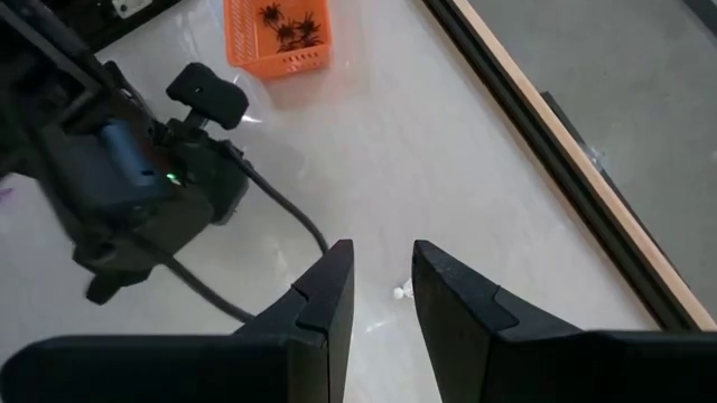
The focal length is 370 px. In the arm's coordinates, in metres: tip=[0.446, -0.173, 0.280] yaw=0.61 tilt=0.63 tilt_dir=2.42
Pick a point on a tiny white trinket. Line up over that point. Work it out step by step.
Tiny white trinket: at (399, 293)
Going straight down, the gripper lands at: (412, 286)
Error right in the picture ≈ -0.012 m
Error up in the picture ≈ -0.007 m
Picture right, in the arm's axes = (cos(yaw), sin(yaw)) = (cos(0.61), sin(0.61)) = (0.820, 0.573)
Picture up, in the arm's axes = (-sin(yaw), cos(yaw)) = (-0.573, 0.820)
Move = error right · picture right + error up · picture up = -0.012 · (0.820, 0.573) + (-0.007) · (-0.573, 0.820) = (-0.006, -0.013) m
Target = tip + move = (0.446, -0.173) + (-0.006, -0.013) = (0.440, -0.186) m
Length of the move = √((-0.006)² + (-0.013)²) = 0.014 m
Lined up already (within 0.02 m)? 0.014 < 0.02, so yes
